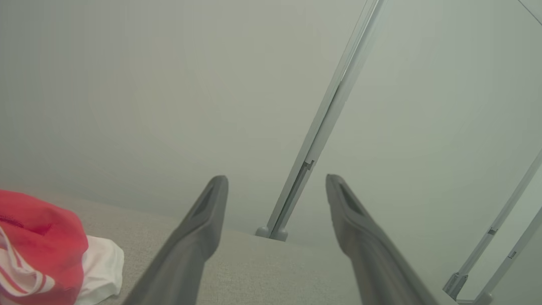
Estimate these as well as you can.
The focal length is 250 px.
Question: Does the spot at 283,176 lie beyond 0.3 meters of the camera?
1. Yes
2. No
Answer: 1. Yes

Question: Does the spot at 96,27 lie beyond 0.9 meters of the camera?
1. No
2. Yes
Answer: 1. No

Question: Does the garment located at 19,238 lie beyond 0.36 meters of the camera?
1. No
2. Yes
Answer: 1. No

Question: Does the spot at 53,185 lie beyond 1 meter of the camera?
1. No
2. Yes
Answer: 1. No

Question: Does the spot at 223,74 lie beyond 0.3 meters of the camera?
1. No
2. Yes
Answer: 2. Yes

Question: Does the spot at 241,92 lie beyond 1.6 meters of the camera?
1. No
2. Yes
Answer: 1. No

